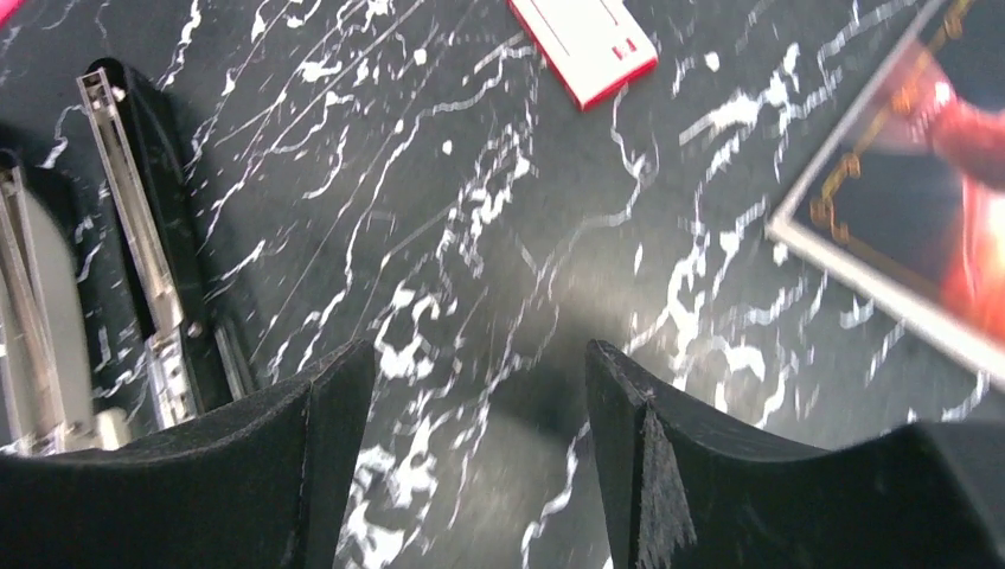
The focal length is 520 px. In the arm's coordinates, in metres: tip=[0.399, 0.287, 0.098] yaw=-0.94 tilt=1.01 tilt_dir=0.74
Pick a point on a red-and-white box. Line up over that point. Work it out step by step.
Red-and-white box: pixel (588, 34)
Spot straight below the gripper: (514, 353)
Error right in the image ≈ 0.036 m
Error up in the image ≈ 0.139 m
Image right, in the arm's axes = (cos(yaw), sin(yaw)) = (cos(-0.94), sin(-0.94)) = (0.590, -0.808)
Image up, in the arm's axes = (-sin(yaw), cos(yaw)) = (0.808, 0.590)
Move = error right * image right + error up * image up = 0.036 * (0.590, -0.808) + 0.139 * (0.808, 0.590) = (0.134, 0.053) m
New position = tip + move = (0.399, 0.287) + (0.134, 0.053) = (0.533, 0.340) m
Length of the move = sqrt(0.134^2 + 0.053^2) = 0.144 m
Lined up before the move (within 0.02 m)? 0.144 >= 0.02, so no
